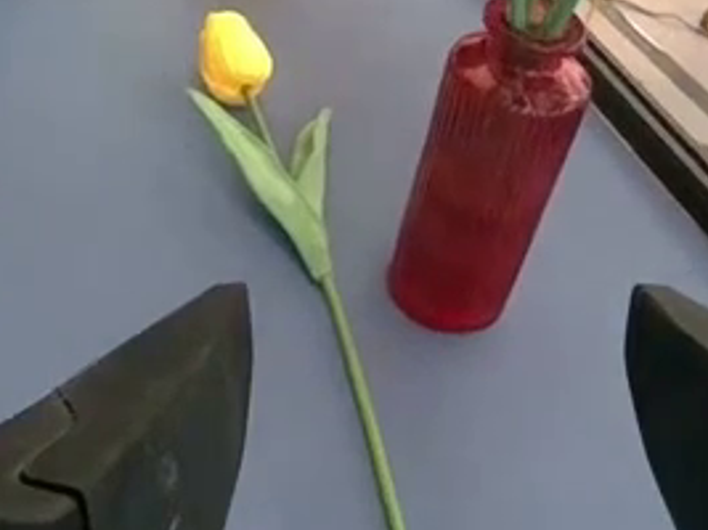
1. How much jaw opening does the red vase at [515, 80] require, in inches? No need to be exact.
Roughly 2 inches
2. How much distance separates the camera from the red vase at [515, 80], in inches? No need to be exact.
Roughly 11 inches
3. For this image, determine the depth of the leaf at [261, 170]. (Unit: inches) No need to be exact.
Roughly 15 inches
